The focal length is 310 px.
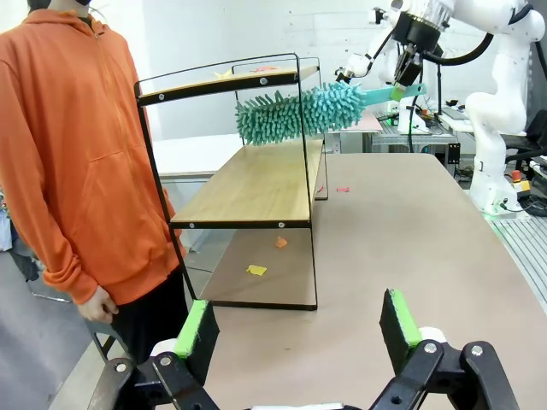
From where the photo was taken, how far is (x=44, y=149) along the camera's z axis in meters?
0.432

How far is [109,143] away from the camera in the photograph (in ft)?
1.761

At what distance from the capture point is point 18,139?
36.5 centimetres

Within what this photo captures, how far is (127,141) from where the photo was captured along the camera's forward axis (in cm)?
59.0

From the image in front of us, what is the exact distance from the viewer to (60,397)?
1084 mm

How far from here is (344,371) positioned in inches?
13.82

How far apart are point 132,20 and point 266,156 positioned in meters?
1.748

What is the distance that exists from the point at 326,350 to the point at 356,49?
139.04 inches

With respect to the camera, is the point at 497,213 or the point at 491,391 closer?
the point at 491,391

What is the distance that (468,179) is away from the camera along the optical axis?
2.831 metres

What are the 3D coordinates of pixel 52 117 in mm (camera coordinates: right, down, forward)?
(-383, -160, 421)

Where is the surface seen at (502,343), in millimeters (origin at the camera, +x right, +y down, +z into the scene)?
(328, 192, 326)

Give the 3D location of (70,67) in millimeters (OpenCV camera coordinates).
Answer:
(-369, -260, 432)

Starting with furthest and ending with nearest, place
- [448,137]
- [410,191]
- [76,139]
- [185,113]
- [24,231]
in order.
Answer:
[185,113] → [448,137] → [410,191] → [76,139] → [24,231]

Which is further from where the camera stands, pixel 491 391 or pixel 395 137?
pixel 395 137

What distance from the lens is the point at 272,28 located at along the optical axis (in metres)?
3.154

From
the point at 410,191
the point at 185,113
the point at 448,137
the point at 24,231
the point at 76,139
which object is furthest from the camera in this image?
the point at 185,113

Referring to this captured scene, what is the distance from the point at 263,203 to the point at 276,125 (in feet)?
0.852

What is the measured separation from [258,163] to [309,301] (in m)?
0.289

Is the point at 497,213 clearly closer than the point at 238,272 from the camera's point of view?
No

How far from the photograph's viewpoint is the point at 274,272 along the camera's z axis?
0.554 meters

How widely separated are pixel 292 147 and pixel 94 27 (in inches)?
21.12

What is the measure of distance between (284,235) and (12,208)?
54.6cm
